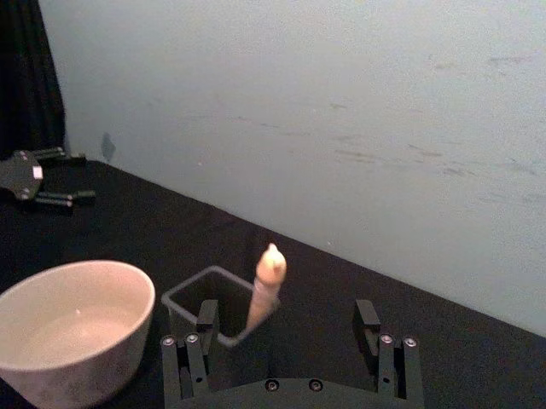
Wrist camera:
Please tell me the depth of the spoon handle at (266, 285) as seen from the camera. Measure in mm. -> That's 200 millimeters.
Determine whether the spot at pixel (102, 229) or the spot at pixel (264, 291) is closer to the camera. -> The spot at pixel (264, 291) is the nearer one.
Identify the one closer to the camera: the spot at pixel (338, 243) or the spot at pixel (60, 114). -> The spot at pixel (338, 243) is in front.
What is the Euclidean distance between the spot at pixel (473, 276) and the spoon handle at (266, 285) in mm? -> About 330 millimeters.
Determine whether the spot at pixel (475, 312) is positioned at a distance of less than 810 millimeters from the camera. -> Yep.
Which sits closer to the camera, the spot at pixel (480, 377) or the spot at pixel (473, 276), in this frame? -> I'd say the spot at pixel (480, 377).
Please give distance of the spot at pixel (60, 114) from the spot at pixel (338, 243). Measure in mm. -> 841 millimeters or so.
